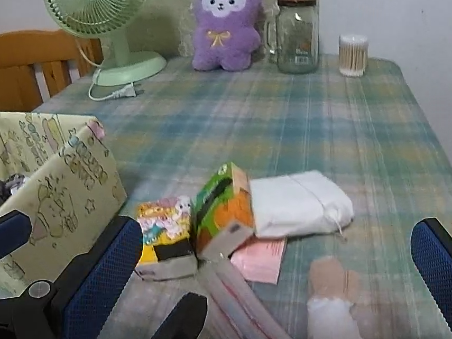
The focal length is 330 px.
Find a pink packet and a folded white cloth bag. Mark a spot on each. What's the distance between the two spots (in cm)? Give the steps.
Pink packet: pixel (260, 256), depth ≈ 24.3 cm
Folded white cloth bag: pixel (303, 203), depth ≈ 26.1 cm
Difference in the image plane ≈ 5.2 cm
Depth difference = 26.1 - 24.3 = 1.8 cm
Straight-line distance = sqrt(difference in the image plane^2 + depth difference^2) = sqrt(5.2^2 + 1.8^2) = 5.5 cm
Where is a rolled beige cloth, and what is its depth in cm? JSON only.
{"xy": [334, 319], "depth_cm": 18.5}
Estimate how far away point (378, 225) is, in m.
0.27
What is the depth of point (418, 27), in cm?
64.3
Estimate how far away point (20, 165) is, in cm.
30.7
